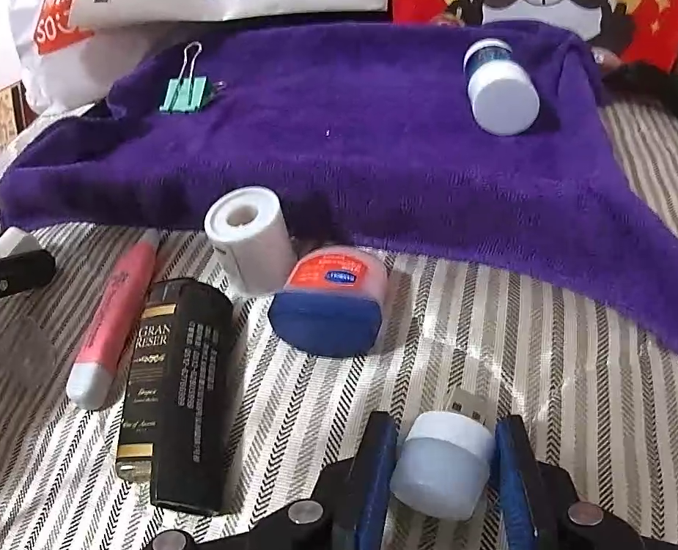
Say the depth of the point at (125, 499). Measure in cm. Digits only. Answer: 11.9
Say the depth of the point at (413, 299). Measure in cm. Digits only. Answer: 15.6
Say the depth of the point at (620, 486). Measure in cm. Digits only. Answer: 9.7
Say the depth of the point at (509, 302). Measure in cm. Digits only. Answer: 14.8
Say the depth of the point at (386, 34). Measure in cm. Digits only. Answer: 30.0
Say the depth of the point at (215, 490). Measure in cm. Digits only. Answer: 11.4
